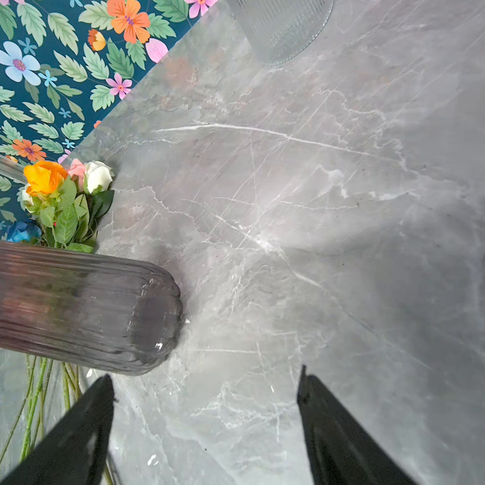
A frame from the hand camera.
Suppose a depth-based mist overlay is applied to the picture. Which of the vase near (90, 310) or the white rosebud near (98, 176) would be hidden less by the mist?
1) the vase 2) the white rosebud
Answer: 1
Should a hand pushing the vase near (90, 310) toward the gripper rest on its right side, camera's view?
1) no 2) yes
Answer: 1
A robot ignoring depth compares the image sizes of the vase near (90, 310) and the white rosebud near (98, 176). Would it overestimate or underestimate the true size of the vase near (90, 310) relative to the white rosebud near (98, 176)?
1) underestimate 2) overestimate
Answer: 2
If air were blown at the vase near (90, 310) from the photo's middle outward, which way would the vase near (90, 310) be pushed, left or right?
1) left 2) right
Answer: 1
